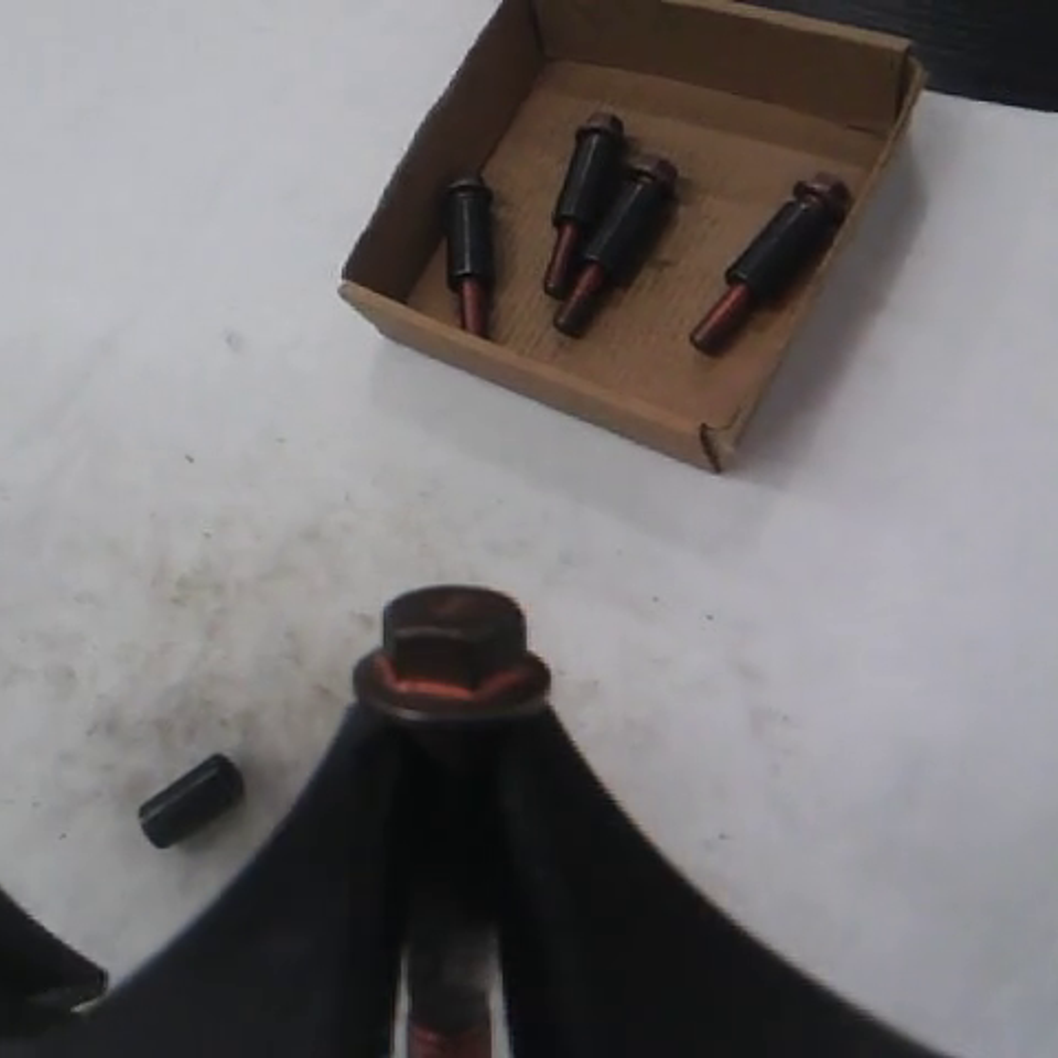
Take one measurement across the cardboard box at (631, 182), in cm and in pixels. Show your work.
Actual span ≈ 16.1 cm
Edges: (446, 92), (822, 275)
Apparent span = √((822 − 446)² + (275 − 92)²) = 418 px
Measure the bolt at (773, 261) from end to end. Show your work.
Actual span ≈ 7.5 cm
Edges: (701, 352), (839, 180)
Apparent span = √((839 − 701)² + (352 − 180)²) = 221 px
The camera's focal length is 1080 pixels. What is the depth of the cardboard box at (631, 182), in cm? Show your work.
Distance from the camera = focal length × actual span / apparent span = 1080 × 16.1 / 418 = 41.6 cm
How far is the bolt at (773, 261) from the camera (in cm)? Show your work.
Distance from the camera = focal length × actual span / apparent span = 1080 × 7.5 / 221 = 36.7 cm
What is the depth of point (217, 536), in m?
0.431
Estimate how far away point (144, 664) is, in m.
0.422
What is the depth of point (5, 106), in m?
0.564
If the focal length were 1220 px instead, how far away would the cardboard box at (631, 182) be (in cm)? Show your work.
Distance from the camera = focal length × actual span / apparent span = 1220 × 16.1 / 418 = 47.0 cm
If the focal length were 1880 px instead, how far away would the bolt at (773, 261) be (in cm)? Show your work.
Distance from the camera = focal length × actual span / apparent span = 1880 × 7.5 / 221 = 63.8 cm
